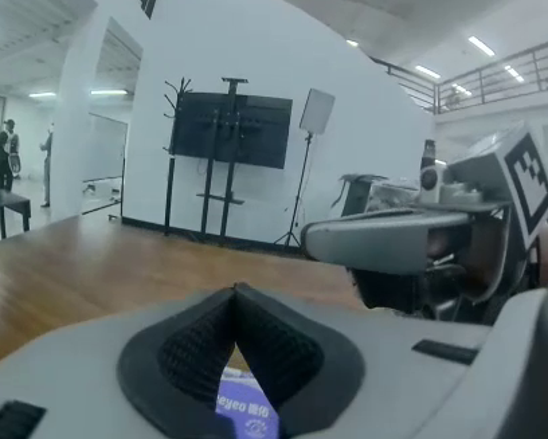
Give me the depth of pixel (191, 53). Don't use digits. one hundred seventy centimetres
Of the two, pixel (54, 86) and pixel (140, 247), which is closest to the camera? pixel (140, 247)
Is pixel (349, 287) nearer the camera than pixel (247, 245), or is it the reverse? pixel (349, 287)
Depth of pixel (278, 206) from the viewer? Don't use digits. two hundred twenty-eight centimetres
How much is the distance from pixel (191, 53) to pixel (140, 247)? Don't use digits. two hundred thirty-nine centimetres
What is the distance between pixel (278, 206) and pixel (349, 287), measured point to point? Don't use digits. one hundred seventy-nine centimetres
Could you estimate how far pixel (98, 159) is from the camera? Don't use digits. one hundred ninety-one centimetres
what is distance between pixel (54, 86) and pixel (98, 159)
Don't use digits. three hundred twenty centimetres
